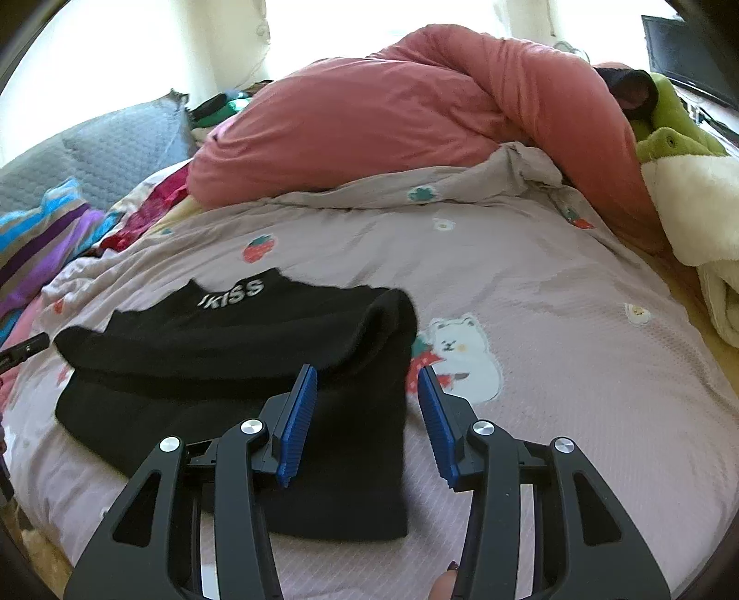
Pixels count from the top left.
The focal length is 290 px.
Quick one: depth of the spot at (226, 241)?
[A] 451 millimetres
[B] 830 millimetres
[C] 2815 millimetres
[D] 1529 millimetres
A
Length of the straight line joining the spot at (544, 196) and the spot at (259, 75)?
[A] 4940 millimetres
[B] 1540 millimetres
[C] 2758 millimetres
C
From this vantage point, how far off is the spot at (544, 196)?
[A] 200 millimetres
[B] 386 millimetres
B
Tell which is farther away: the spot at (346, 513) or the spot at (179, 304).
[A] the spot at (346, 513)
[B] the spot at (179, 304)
B
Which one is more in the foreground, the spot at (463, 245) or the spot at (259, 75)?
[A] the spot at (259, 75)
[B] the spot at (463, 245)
B
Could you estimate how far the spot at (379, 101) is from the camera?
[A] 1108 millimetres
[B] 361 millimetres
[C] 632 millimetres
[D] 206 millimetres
B
